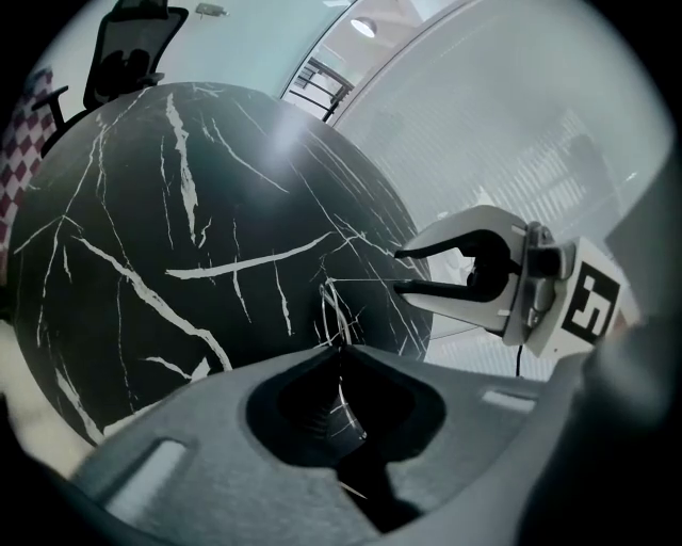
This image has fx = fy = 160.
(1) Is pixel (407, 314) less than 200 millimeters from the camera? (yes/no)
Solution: no
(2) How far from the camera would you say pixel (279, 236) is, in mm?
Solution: 158 millimeters
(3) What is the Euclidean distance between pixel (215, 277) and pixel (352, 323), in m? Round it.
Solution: 0.13 meters
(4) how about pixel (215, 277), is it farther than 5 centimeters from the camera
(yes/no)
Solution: yes
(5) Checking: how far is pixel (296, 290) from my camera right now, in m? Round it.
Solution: 0.14 meters
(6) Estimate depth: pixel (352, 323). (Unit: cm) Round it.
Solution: 17 centimeters
